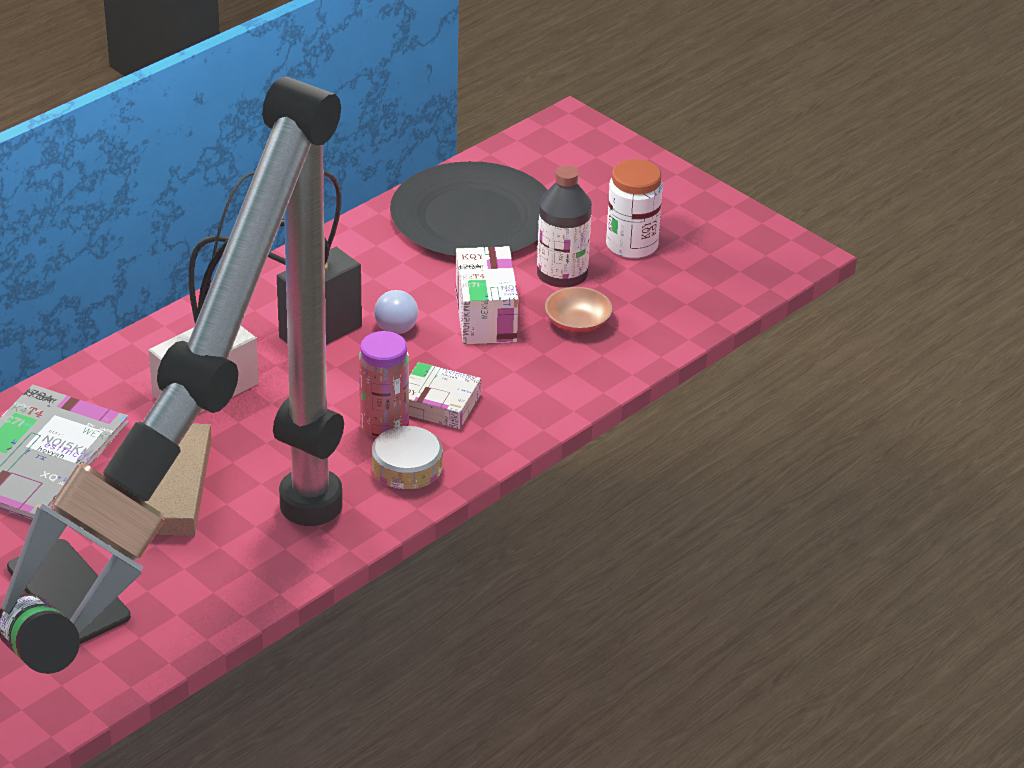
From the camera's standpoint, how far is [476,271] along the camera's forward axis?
3192mm

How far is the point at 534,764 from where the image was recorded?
385.0 centimetres

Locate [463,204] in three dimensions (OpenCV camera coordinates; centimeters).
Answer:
(-6.7, -24.7, 342.2)

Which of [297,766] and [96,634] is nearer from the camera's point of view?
[96,634]

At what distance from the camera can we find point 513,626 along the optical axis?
4.082 meters

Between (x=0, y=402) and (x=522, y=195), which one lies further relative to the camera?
(x=522, y=195)

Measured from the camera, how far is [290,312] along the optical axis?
274.2cm

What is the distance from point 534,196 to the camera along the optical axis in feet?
11.243

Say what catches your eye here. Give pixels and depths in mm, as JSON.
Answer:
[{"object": "jar", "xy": [634, 209], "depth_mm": 3284}]

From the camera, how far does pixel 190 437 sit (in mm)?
2991

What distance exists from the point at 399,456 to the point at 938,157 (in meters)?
2.507

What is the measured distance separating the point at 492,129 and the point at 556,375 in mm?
2143

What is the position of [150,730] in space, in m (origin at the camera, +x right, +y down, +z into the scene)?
(-0.564, 0.541, 3.884)

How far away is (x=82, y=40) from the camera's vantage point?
5.452 metres

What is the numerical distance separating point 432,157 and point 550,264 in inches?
26.90

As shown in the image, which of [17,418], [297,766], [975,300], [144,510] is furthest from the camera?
[975,300]

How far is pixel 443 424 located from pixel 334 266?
25.3cm

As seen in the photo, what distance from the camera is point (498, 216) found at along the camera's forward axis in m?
3.402
